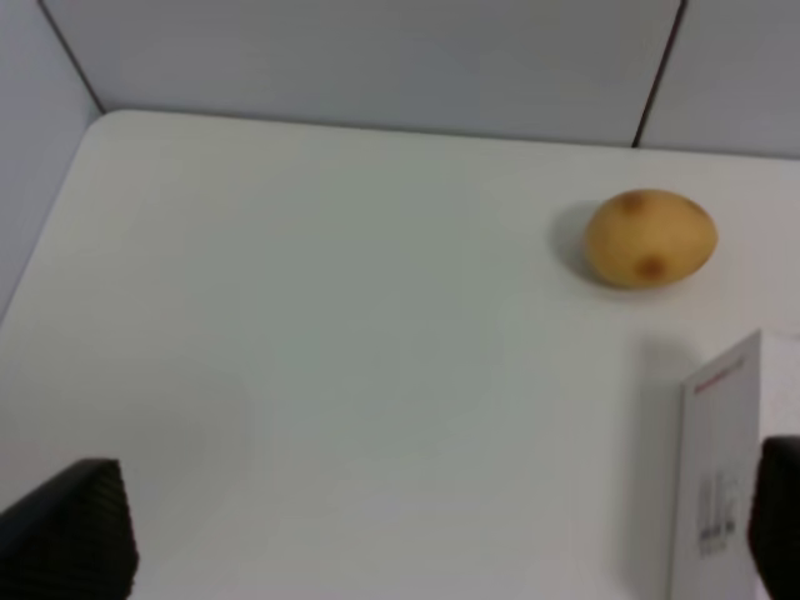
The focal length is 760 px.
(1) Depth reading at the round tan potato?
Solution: 0.427 metres.
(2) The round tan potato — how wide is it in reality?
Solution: 0.073 metres.
